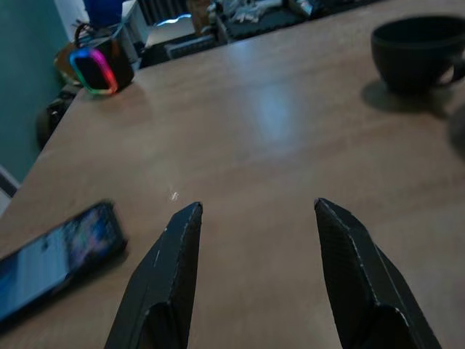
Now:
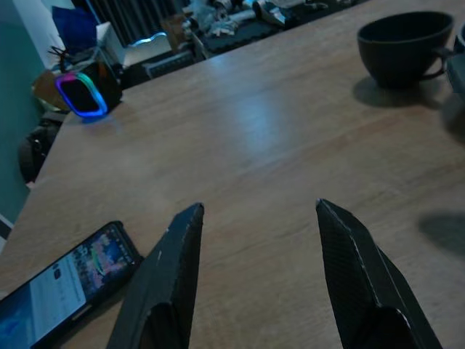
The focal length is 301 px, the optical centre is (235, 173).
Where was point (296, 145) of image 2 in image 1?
[295, 142]
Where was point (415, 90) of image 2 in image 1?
[425, 97]
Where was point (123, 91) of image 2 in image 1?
[136, 72]
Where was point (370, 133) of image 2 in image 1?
[371, 137]
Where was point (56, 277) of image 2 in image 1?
[43, 251]
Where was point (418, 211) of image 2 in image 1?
[405, 223]
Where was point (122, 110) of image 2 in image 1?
[132, 90]
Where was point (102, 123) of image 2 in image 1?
[110, 102]
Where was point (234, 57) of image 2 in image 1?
[250, 45]
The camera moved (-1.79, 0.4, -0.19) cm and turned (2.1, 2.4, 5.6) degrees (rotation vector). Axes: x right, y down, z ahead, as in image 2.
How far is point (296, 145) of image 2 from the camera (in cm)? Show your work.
In image 1: (295, 142)
Lens distortion: small
With the camera's turn undone = (295, 142) rotated by (-2.1, -2.4, -5.6) degrees = (279, 148)
Disparity in x = 279 - 296 = -17 px
Pixels from centre = 279 - 235 = 44 px
Depth = (focal length · move right - pixels from centre · move ahead) / disparity = (301 · (-1.79) - 44 · (-0.19)) / (-17) = (-538.79 - (-8.36)) / (-17) = -530.43 / (-17) = 31.2 cm
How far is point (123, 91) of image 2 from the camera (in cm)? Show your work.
In image 1: (136, 72)
Lens distortion: small
With the camera's turn undone = (136, 72) rotated by (-2.1, -2.4, -5.6) degrees = (114, 93)
Disparity in x = 114 - 123 = -9 px, too small to triangulate
Depth by eye ≈ 61.3 cm
